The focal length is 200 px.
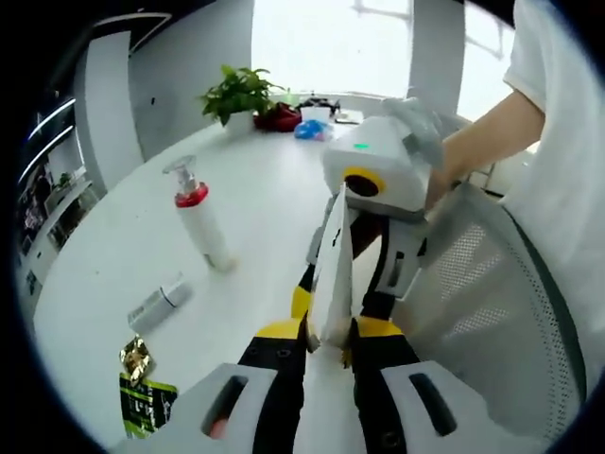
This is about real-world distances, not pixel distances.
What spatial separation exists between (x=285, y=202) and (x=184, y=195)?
234mm

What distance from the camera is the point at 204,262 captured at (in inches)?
10.96

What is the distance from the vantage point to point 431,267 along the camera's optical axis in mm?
227

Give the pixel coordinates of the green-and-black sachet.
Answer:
(143, 402)

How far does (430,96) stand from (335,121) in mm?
1389

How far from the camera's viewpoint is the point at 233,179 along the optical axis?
484 mm

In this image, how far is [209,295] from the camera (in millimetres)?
237

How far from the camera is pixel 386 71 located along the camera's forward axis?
1.516m

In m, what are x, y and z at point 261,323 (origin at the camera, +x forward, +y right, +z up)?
(0.215, -0.073, -0.107)

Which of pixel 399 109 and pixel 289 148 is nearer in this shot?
pixel 399 109

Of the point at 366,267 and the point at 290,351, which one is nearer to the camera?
the point at 290,351

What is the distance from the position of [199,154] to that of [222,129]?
0.519 meters

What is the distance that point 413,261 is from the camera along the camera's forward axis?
0.446ft

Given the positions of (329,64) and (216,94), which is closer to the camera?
(216,94)

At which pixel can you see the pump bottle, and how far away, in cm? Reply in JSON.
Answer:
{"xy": [201, 221], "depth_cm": 20.1}

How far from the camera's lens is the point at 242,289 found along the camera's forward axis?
24.8cm

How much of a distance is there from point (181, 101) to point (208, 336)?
9.416ft

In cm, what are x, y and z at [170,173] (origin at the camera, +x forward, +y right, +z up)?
(15.8, -15.8, 6.2)

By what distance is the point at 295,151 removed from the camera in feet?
2.050
